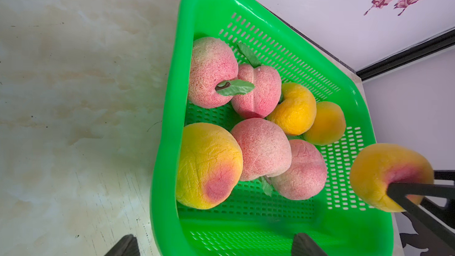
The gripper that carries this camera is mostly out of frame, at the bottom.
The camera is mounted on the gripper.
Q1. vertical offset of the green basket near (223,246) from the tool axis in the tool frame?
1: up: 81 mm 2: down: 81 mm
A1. 2

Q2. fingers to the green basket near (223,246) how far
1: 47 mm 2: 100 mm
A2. 2

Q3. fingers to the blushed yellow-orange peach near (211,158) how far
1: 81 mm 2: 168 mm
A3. 1

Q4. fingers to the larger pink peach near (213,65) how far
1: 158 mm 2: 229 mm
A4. 1

